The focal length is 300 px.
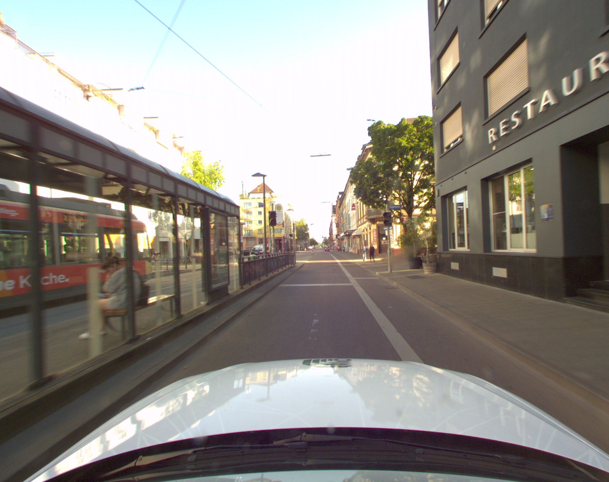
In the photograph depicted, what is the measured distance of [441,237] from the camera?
42.0 feet

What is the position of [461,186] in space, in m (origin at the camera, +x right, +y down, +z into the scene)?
(5.90, -1.99, 10.83)

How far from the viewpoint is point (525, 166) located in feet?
25.1

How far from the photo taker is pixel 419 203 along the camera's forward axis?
2642 cm

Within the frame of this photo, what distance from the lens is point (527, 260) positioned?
7.18m

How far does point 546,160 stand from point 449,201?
6253mm

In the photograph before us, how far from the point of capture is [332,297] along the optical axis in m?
8.63

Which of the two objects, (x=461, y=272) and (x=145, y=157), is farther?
(x=461, y=272)

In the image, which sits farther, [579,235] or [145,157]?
[579,235]

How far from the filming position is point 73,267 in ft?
32.7

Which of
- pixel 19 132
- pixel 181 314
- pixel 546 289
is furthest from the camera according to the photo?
pixel 546 289

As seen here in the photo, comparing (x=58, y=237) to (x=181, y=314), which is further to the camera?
(x=58, y=237)

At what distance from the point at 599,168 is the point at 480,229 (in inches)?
141

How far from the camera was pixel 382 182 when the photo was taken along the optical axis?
2568 centimetres

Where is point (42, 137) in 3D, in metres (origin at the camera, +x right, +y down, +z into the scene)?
(-2.50, -0.98, 3.08)

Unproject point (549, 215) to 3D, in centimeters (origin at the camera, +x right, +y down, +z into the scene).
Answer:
(552, -56, 640)

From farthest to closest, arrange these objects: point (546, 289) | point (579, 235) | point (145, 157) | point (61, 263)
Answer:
point (61, 263)
point (546, 289)
point (579, 235)
point (145, 157)

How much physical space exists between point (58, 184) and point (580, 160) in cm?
981

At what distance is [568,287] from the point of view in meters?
6.09

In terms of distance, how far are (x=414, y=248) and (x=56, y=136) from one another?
1669cm

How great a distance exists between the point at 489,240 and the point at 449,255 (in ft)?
8.81

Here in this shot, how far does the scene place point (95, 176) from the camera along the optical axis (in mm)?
3730

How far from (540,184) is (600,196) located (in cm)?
113
